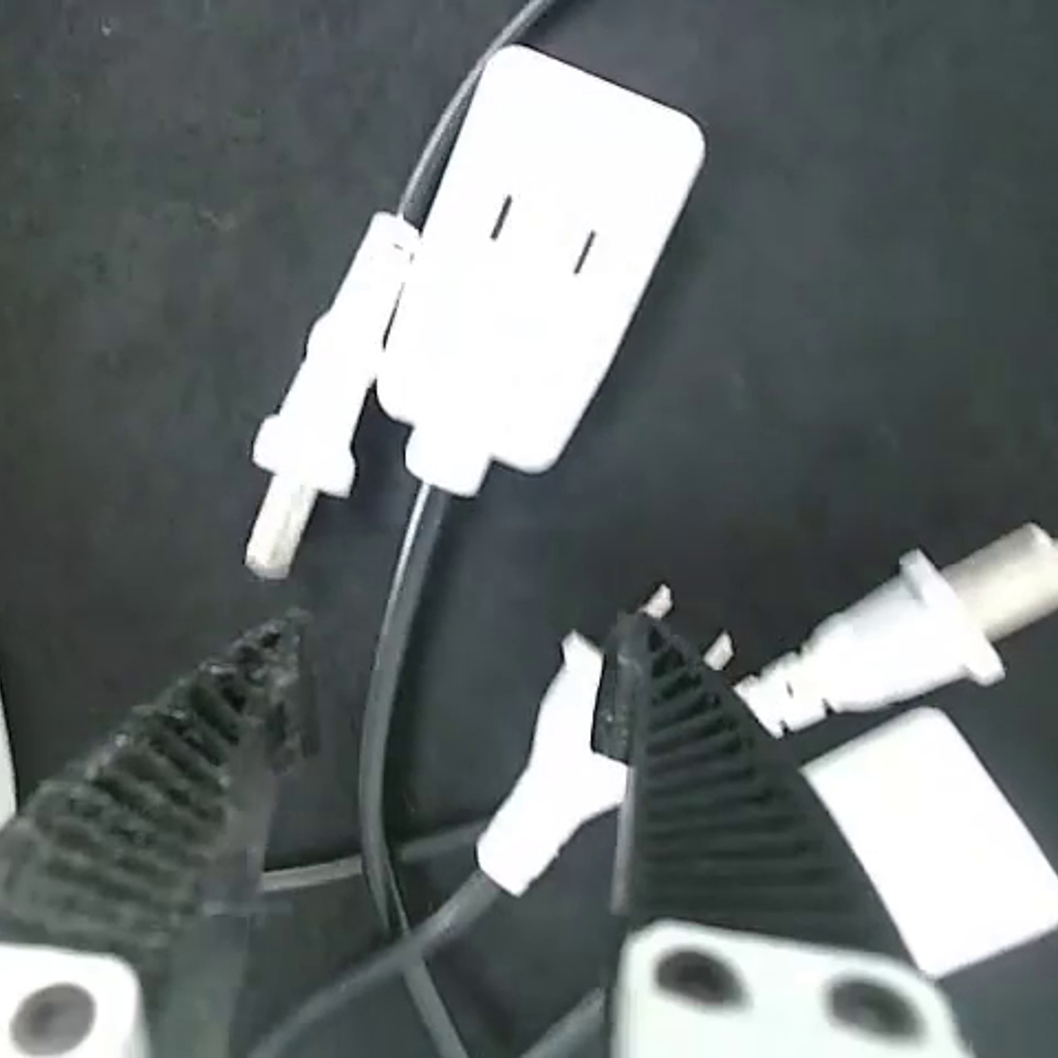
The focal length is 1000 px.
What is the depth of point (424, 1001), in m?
0.182
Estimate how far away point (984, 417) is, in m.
0.153
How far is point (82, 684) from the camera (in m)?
0.174
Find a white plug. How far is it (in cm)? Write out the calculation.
Position in the image: (569, 175)
Opposite edges: (436, 486), (607, 82)
Size in pixels = √((607 − 436)² + (486 − 82)²) = 439 px
Real size ≈ 5.8 cm
Depth = focal length × real size ÷ size in pixels = 1000 × 5.8 ÷ 439 = 13.2 cm
